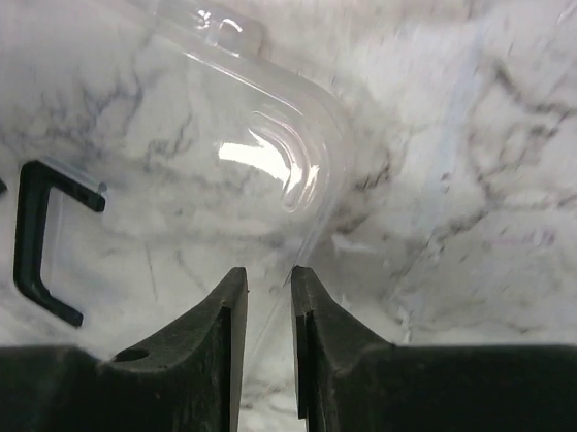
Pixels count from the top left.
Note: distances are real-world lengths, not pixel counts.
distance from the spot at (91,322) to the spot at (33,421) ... 22.0 centimetres.
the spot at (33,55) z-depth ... 17.4 centimetres.
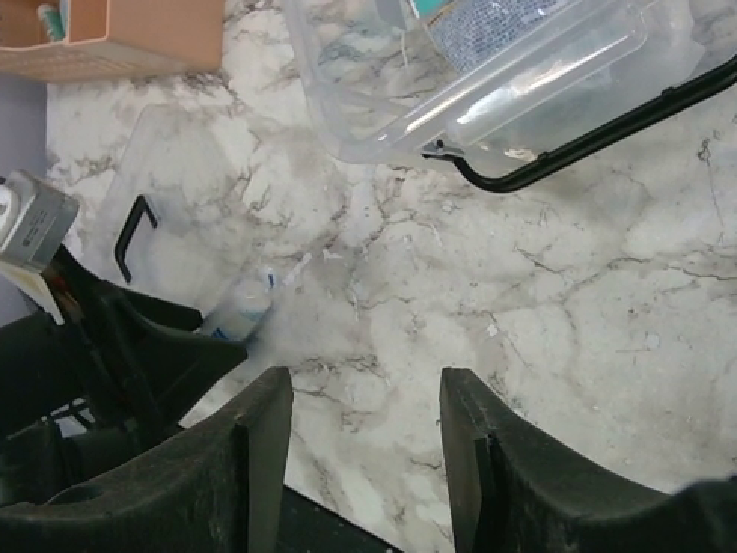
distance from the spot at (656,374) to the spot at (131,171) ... 49.1 centimetres.
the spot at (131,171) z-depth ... 57.1 centimetres.
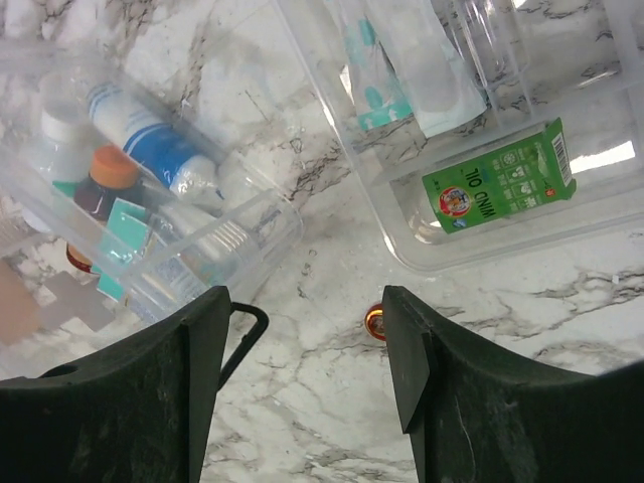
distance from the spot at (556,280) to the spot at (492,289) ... 3.3 centimetres.
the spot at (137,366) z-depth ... 7.5 centimetres.
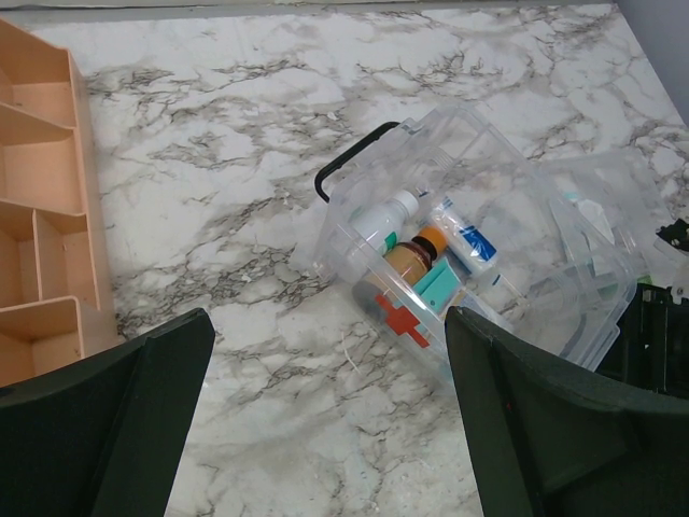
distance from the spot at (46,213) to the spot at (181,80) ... 20.3 centimetres.
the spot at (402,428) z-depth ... 37.4 centimetres.
